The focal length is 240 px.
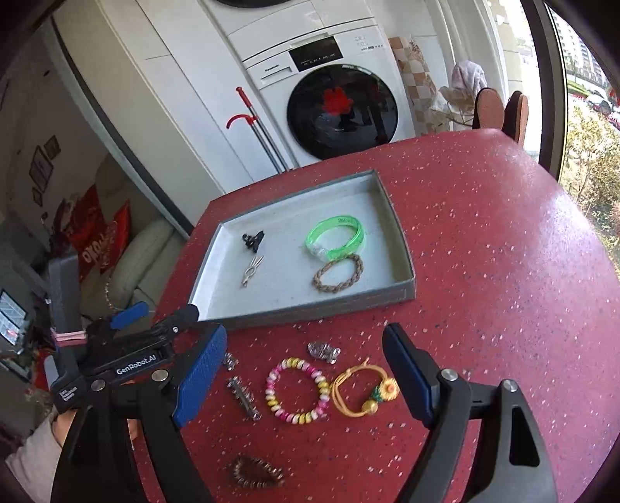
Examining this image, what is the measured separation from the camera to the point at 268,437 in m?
0.189

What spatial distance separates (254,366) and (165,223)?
107.4 centimetres

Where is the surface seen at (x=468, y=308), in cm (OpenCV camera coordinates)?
(16.1, 4.4, 19.0)

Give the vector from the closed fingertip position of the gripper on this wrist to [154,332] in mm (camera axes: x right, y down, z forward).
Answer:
(-115, 16, 23)

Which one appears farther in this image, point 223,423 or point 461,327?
point 223,423

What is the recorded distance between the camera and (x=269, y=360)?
0.247m

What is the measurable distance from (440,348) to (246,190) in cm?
52.9

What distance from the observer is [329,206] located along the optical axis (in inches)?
14.58

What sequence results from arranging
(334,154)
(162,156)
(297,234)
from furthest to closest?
(334,154) > (162,156) > (297,234)

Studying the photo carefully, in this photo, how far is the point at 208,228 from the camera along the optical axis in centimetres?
52.1

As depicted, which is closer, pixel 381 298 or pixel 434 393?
pixel 434 393

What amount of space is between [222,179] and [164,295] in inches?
26.14

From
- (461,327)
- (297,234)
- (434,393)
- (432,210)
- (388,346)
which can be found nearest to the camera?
(434,393)

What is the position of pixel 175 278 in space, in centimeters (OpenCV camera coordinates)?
(-26.7, 3.1, 44.7)

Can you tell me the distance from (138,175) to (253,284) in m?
0.939

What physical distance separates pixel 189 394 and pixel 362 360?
175mm

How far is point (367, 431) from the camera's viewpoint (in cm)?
16.3

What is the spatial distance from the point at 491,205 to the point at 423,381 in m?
0.302

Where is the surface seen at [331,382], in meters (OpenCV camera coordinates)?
(0.026, 0.112, 0.206)

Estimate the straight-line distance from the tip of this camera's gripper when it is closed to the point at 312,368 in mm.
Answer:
108

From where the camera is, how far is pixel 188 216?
1.027 m

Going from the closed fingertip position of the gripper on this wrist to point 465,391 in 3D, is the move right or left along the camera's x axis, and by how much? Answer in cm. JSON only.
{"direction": "right", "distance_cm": 5.4}

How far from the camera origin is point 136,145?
2.347ft

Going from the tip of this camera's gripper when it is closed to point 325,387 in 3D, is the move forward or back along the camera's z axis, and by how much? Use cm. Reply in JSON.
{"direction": "forward", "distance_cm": 6.9}

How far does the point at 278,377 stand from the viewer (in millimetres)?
230

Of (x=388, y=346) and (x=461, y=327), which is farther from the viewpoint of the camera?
(x=461, y=327)

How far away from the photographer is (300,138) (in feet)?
3.298
